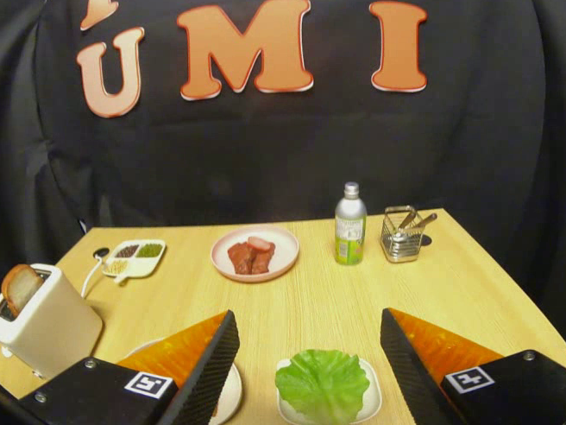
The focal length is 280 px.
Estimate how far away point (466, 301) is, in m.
0.456
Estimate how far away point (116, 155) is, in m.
0.822
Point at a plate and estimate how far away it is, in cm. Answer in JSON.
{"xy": [268, 232], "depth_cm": 75.7}
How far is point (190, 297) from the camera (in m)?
0.521
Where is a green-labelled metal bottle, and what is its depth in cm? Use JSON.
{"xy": [349, 208], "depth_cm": 54.6}
